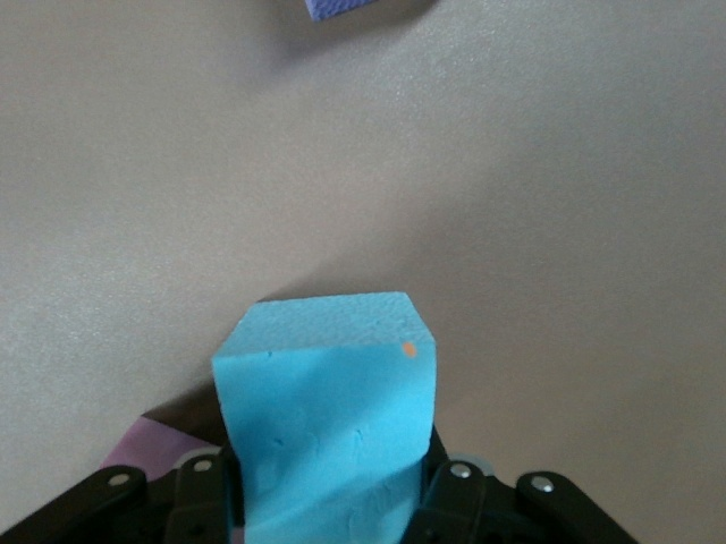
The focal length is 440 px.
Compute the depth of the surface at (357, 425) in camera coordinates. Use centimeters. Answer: That's 12.0 cm.
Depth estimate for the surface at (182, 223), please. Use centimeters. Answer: Maybe 16.2 cm.
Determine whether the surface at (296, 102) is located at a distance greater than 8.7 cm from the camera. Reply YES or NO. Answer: YES
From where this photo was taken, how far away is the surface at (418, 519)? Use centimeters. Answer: Approximately 8.9 cm.
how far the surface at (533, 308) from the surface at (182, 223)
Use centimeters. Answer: I'd say 14.2 cm.
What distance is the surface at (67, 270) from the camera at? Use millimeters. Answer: 161 mm.
